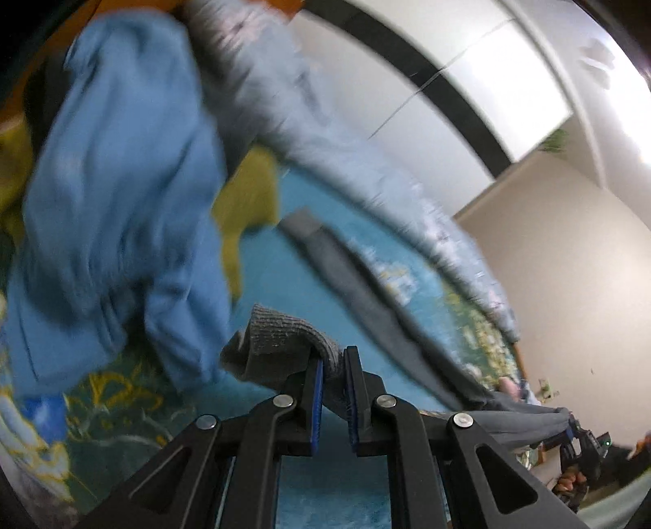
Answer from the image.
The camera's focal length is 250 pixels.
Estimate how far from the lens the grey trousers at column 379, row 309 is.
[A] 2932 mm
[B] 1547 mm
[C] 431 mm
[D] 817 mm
C
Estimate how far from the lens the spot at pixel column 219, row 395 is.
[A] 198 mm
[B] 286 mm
A
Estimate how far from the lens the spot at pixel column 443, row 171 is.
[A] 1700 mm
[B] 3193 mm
A
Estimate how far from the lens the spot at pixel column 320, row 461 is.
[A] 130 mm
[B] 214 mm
B
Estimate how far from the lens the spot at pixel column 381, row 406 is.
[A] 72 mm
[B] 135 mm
A
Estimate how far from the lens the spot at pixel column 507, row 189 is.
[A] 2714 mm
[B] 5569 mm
A
